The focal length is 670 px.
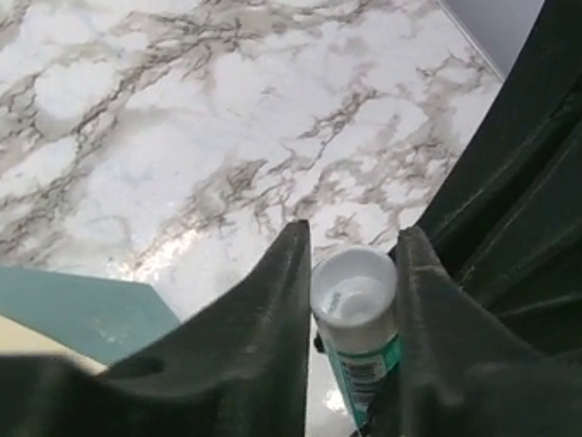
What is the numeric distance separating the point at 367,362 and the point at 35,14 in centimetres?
47.9

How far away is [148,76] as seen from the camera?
0.551 meters

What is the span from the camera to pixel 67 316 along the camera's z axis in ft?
1.495

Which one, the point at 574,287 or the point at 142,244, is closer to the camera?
the point at 574,287

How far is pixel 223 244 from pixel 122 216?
7.6cm

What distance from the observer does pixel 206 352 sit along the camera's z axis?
3.30 inches

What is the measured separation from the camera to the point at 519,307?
0.525ft

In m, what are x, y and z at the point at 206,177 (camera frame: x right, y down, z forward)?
(-0.065, -0.033, 0.539)

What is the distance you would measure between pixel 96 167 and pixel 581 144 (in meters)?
0.424

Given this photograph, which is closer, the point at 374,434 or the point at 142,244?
the point at 374,434

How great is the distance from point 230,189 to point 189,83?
0.097 m

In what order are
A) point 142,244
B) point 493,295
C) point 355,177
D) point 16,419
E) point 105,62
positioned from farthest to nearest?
point 355,177
point 105,62
point 142,244
point 493,295
point 16,419

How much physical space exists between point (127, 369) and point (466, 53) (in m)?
0.684

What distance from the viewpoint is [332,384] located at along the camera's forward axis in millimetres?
513

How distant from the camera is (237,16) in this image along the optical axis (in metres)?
0.603

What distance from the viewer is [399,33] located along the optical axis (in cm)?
67.2

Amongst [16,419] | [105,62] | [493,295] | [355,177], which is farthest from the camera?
[355,177]

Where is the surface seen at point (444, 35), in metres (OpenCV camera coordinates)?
(0.164, -0.197, 0.695)

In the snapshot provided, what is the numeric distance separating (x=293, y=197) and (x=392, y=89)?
165 mm

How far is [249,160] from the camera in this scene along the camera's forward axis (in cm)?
55.8

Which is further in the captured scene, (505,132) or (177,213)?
(177,213)

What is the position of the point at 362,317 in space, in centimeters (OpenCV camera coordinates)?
(1.5, 2.0, 13.7)

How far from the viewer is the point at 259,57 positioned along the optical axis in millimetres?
597
